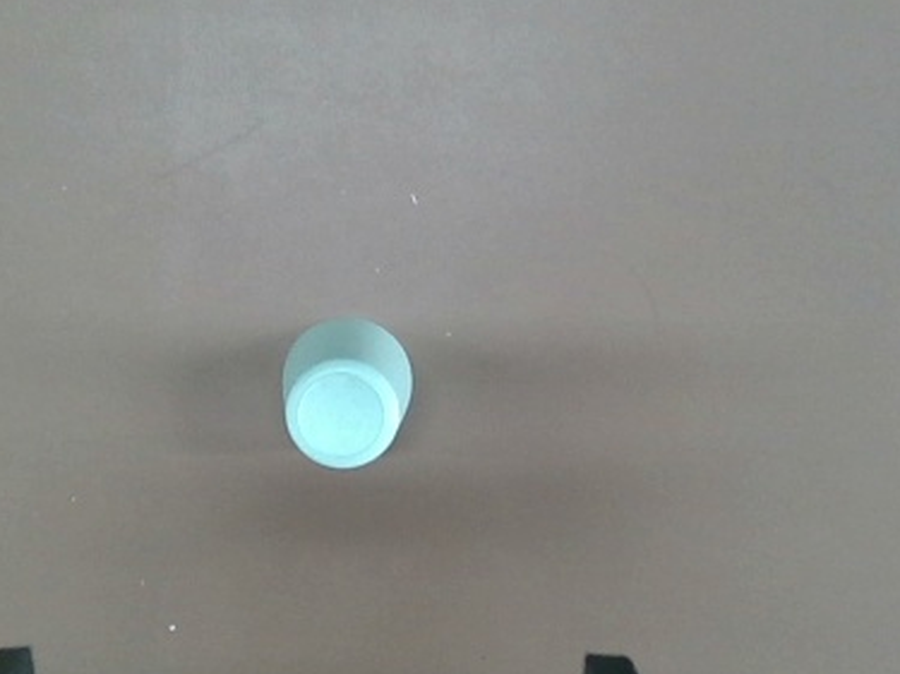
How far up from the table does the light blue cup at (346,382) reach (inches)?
3.4 inches
